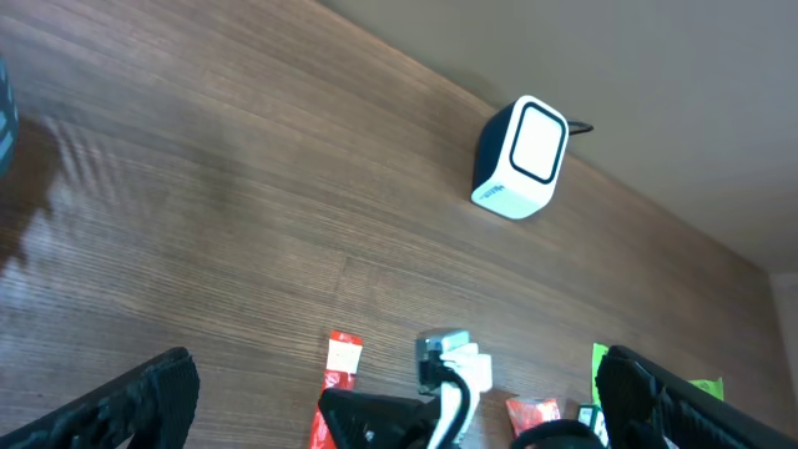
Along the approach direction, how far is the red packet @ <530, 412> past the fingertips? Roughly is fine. Around 21 centimeters forward.
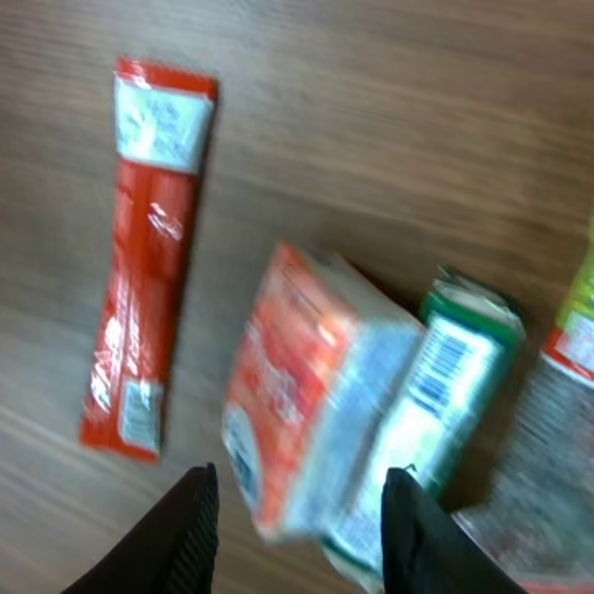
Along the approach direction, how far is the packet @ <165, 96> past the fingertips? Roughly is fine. Around 12 centimeters forward.
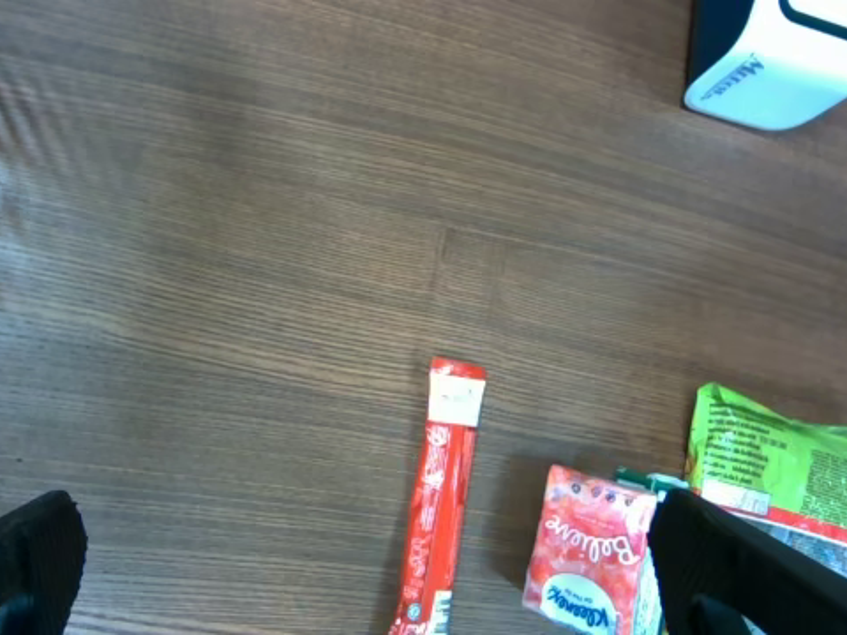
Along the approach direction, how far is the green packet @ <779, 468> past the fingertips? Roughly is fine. Around 18 centimeters forward.
